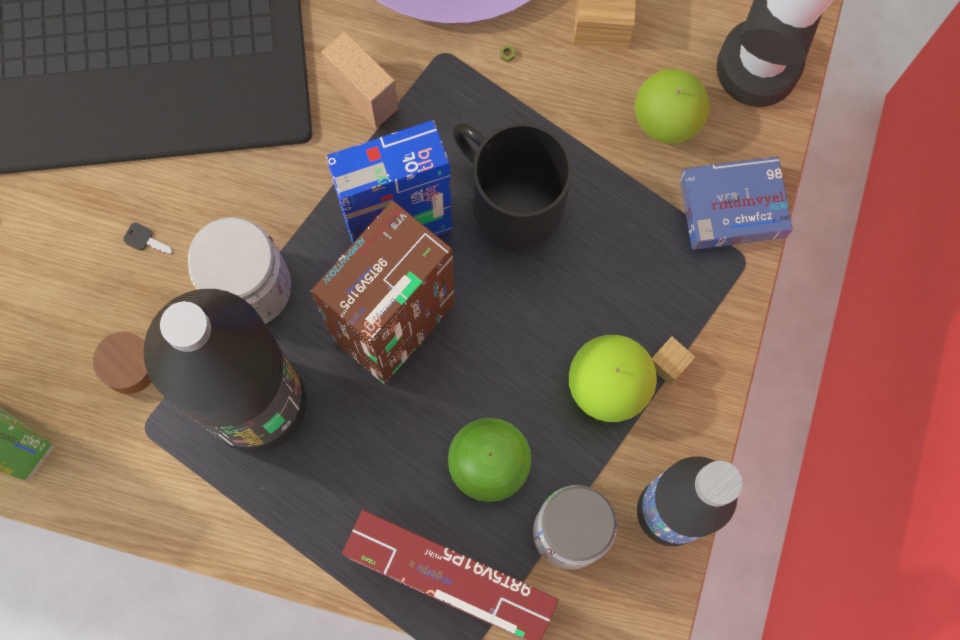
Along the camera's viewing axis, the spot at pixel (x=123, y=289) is 120cm out.
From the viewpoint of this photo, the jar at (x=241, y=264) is 110cm away.
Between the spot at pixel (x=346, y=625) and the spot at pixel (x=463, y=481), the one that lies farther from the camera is the spot at pixel (x=346, y=625).
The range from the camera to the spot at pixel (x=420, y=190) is 108cm.
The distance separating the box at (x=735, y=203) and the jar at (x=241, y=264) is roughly 43cm.
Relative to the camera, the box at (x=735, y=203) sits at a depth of 120cm.
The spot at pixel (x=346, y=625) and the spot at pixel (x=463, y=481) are 81cm apart.
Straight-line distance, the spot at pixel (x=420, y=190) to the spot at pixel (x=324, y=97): 22cm.
